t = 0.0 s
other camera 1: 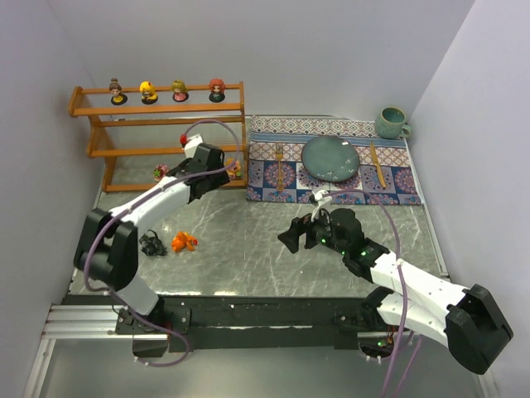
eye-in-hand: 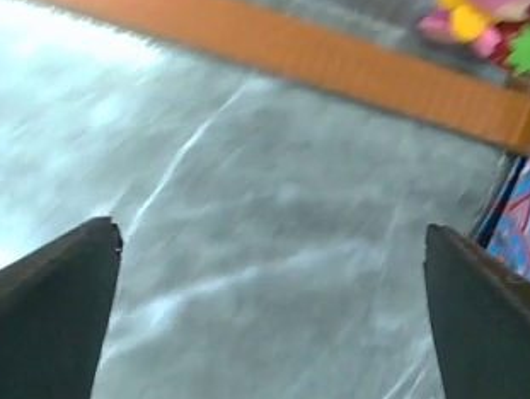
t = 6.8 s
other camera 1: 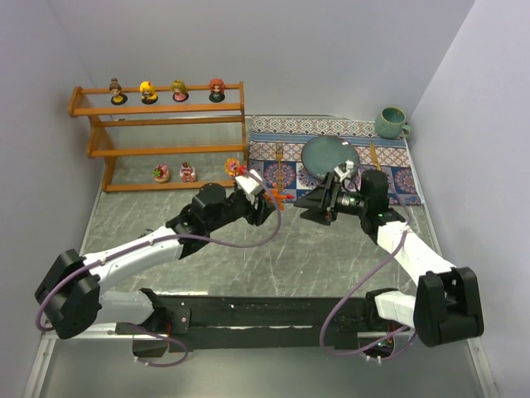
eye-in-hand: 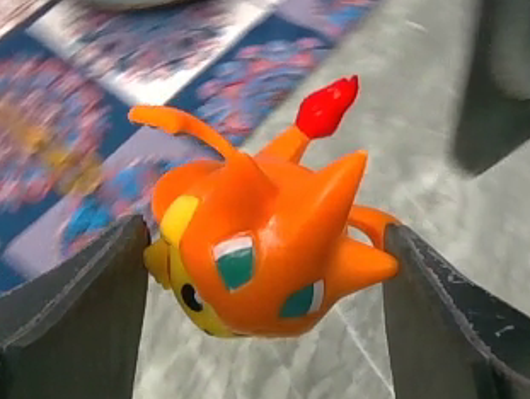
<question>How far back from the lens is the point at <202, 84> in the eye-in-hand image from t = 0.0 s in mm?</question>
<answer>249 mm.</answer>
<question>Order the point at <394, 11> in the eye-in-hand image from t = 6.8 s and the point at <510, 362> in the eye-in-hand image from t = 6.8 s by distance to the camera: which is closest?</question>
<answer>The point at <510, 362> in the eye-in-hand image from t = 6.8 s.</answer>
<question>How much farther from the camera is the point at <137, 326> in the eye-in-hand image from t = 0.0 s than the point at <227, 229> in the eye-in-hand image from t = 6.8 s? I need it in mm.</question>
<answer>126 mm.</answer>
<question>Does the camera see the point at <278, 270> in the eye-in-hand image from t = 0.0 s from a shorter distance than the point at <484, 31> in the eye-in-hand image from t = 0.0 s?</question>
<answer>Nope.</answer>
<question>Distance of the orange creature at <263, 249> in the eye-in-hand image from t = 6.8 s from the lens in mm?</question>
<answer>132 mm.</answer>
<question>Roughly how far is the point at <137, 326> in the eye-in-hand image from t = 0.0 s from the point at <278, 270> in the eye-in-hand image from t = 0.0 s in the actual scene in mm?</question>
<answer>58 mm.</answer>
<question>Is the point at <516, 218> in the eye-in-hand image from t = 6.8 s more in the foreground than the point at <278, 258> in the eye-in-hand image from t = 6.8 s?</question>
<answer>Nope.</answer>
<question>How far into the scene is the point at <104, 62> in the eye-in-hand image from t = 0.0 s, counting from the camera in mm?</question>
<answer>243 mm.</answer>
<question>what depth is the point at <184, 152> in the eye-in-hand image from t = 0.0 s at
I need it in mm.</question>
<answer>253 mm.</answer>
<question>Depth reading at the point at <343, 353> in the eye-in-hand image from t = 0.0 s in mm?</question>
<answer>275 mm.</answer>
